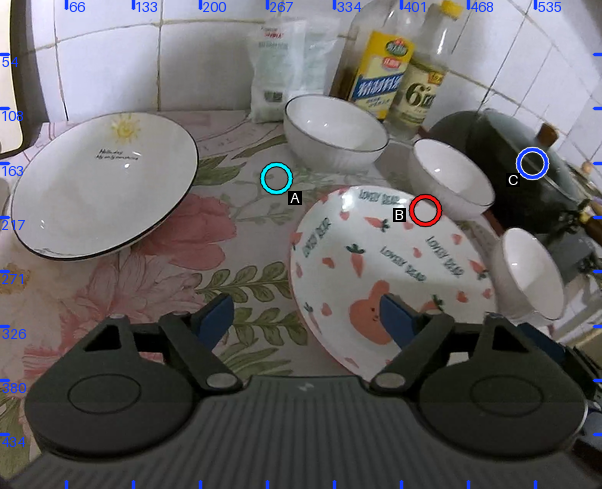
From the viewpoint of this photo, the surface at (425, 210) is 27.6 centimeters away.
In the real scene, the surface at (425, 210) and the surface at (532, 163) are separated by 22.6 centimeters, point to point.
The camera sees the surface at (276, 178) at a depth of 29.4 centimeters.
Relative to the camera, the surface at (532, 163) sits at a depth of 30.3 centimeters.
